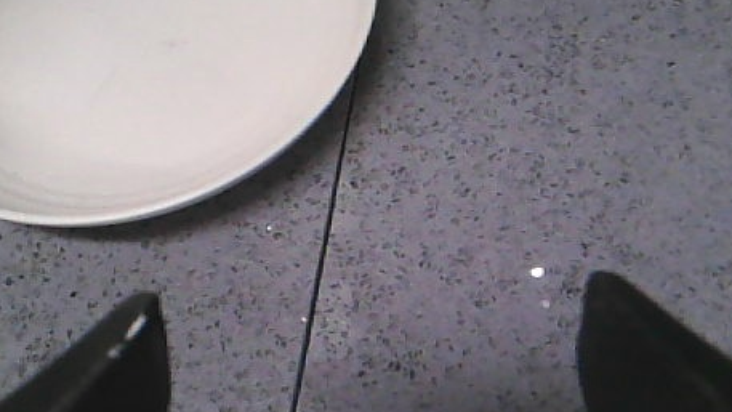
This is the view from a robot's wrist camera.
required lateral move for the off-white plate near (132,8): left
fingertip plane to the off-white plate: 23 cm
